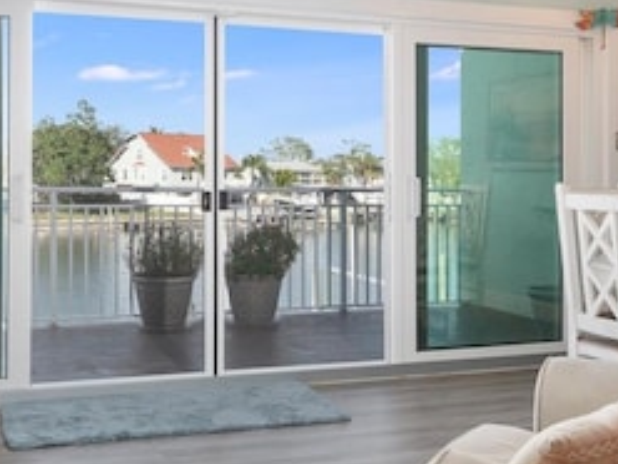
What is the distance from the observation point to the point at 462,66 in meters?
4.43

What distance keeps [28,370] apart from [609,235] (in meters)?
2.63

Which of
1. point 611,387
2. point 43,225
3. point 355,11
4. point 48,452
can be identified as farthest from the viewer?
point 43,225

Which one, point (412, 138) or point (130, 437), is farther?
point (412, 138)

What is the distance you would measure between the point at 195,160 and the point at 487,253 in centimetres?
183

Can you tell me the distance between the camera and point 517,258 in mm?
4685

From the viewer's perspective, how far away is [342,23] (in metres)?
4.10

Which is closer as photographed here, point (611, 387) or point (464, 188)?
point (611, 387)

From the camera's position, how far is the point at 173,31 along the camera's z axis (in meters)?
5.22

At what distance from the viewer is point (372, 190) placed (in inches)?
221

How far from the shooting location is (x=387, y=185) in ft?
13.8

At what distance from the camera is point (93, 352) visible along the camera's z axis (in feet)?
15.2

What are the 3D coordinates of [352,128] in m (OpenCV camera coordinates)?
(0.29, -0.75, 5.40)

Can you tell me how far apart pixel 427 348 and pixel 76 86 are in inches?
117

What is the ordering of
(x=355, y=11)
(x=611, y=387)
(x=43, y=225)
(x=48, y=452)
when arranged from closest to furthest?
(x=611, y=387)
(x=48, y=452)
(x=355, y=11)
(x=43, y=225)

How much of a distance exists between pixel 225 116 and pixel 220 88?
0.15 metres

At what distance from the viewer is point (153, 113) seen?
204 inches

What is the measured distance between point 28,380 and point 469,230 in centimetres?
261

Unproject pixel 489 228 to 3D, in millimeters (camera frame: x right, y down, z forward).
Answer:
(1052, -36, 4611)

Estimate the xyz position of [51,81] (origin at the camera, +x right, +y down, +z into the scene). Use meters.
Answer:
(-1.81, -1.06, 5.05)

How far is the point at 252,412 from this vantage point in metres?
3.50

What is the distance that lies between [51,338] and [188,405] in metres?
1.85

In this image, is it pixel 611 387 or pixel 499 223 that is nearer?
pixel 611 387
